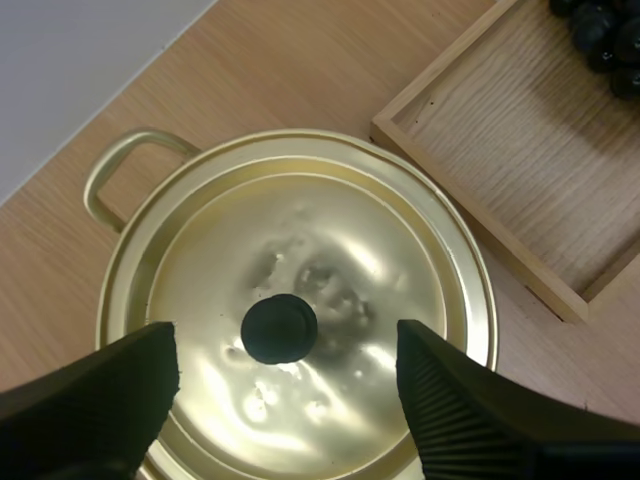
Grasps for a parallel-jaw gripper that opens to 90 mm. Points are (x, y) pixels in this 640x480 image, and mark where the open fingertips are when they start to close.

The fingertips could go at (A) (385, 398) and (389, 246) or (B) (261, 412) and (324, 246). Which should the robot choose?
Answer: B

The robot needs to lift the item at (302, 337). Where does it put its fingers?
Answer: [[261, 402], [323, 255]]

